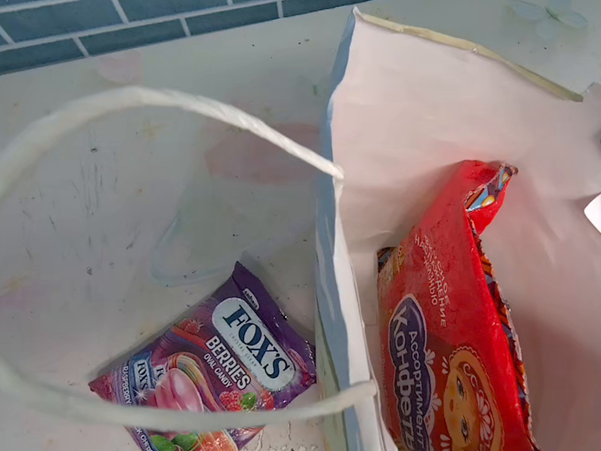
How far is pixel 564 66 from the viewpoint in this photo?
1.651 ft

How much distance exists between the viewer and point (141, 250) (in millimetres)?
451

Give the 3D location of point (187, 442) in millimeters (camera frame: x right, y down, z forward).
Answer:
(-87, 167, 343)

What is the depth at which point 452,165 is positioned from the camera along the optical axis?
0.782 ft

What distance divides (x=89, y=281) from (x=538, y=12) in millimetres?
650

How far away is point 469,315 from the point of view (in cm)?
20.4

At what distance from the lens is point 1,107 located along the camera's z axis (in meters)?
0.53

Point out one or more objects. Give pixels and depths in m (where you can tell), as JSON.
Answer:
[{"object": "red cookie bag", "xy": [457, 356], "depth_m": 0.216}, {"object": "white cord handle", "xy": [16, 171]}]

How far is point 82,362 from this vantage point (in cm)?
41.3

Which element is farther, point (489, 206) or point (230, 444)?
point (230, 444)

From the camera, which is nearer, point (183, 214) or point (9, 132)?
point (183, 214)

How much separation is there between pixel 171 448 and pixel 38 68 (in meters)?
0.43

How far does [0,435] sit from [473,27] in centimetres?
66.7

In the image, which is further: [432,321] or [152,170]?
[152,170]

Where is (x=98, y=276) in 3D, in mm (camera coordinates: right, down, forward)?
(-189, 49, 445)

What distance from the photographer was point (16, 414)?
401 mm

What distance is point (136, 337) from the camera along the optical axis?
41.6 centimetres

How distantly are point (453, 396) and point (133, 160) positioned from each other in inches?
16.23
